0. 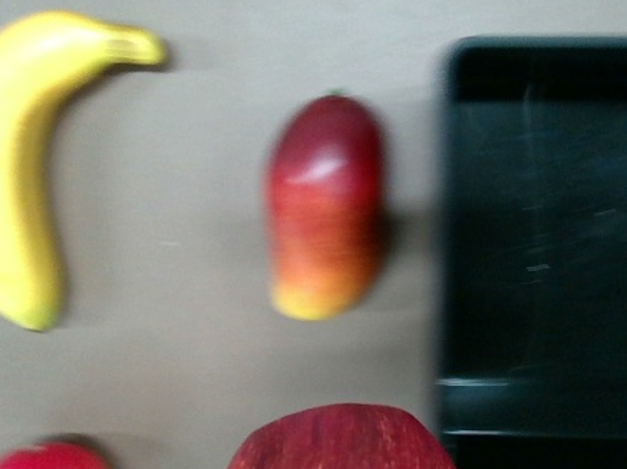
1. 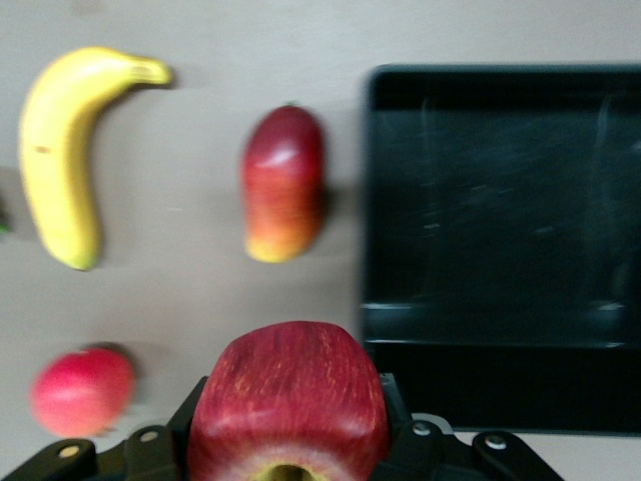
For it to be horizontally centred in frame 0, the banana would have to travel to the right.
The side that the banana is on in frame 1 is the left.
